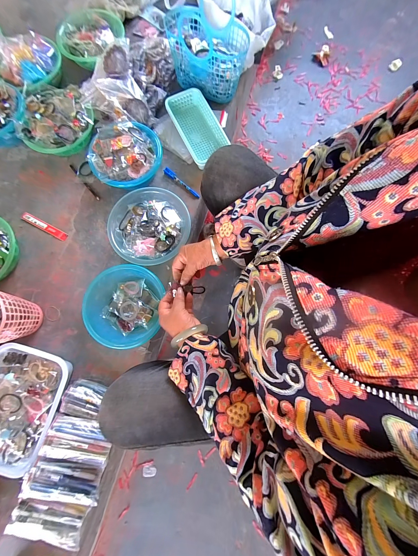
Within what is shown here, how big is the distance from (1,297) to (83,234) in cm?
28.4

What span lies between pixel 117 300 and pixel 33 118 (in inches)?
26.13

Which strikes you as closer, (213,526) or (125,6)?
(213,526)

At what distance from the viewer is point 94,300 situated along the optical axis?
634 millimetres

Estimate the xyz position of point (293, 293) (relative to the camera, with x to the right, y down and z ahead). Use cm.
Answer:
(5.7, 1.1, 14.5)

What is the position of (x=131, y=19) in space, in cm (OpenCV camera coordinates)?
(-32.3, -107.9, 89.6)

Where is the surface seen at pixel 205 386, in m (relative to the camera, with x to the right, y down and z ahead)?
(-0.006, 0.165, 0.327)

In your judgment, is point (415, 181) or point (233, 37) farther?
point (233, 37)

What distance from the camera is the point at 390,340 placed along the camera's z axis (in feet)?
0.381

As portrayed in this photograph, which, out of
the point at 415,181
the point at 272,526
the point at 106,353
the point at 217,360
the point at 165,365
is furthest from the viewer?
the point at 106,353

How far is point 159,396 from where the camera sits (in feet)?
1.195

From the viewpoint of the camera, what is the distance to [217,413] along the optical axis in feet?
1.003

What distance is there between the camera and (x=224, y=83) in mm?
732

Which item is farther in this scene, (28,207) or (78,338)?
(28,207)

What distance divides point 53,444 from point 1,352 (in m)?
0.279

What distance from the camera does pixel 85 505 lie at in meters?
0.514

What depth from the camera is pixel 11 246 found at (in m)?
0.655

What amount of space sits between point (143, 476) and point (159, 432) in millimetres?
604

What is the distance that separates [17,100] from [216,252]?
3.005 feet

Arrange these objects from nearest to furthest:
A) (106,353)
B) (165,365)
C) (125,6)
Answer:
(165,365), (106,353), (125,6)

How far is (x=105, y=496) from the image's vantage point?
70.1 cm

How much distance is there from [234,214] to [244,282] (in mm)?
131

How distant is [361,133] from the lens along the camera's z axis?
23.7 centimetres
